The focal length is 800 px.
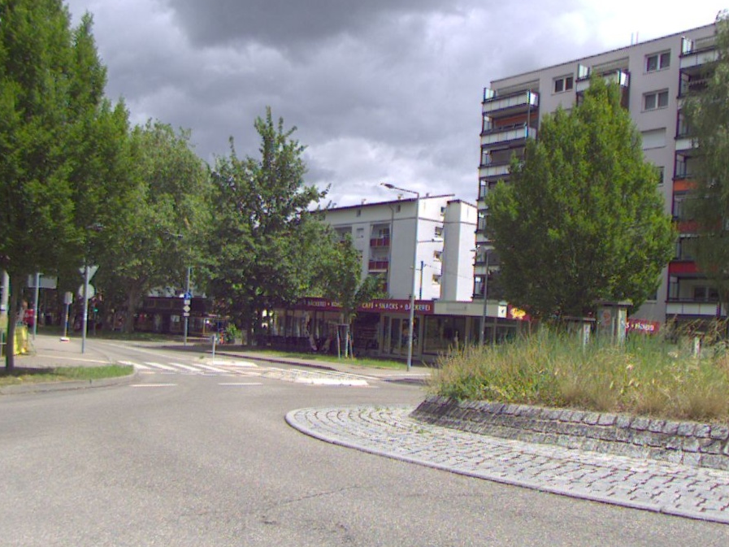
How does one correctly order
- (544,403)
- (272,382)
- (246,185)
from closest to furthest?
1. (544,403)
2. (272,382)
3. (246,185)

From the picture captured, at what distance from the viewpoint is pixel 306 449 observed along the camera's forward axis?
823 centimetres

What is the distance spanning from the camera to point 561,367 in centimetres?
994

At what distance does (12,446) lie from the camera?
802 cm

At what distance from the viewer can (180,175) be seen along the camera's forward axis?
74.0 meters

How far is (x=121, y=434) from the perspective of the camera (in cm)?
913

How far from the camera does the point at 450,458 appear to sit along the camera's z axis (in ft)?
25.4

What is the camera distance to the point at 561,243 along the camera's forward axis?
89.5 ft

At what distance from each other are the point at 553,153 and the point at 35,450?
905 inches

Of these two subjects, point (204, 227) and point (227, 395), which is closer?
point (227, 395)

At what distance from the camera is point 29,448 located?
7762 millimetres

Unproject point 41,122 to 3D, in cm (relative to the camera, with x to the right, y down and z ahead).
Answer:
(-675, -303, 1637)

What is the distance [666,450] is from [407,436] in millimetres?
2656

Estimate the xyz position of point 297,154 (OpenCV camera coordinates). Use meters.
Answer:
(-4.59, -7.51, 53.38)

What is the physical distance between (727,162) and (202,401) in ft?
93.2

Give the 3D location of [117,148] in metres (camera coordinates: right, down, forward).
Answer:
(-5.48, -2.65, 17.46)

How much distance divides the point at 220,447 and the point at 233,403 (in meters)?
5.57

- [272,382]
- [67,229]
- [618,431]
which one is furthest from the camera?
[272,382]

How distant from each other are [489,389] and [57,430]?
556 cm

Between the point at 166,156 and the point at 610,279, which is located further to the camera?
the point at 166,156

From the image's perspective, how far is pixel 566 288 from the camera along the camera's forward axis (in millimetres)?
27986

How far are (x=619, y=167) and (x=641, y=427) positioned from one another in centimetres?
2225

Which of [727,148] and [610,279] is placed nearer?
[610,279]
